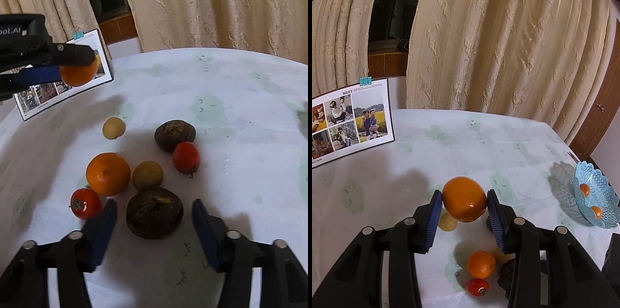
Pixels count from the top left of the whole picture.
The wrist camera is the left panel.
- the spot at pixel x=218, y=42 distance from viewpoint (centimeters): 53.6
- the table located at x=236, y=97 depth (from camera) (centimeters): 21.6
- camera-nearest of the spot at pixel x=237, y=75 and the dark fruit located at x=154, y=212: dark fruit located at x=154, y=212
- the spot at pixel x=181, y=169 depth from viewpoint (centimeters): 14.1
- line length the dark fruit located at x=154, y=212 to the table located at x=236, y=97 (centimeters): 20.5
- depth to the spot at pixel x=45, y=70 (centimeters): 11.9
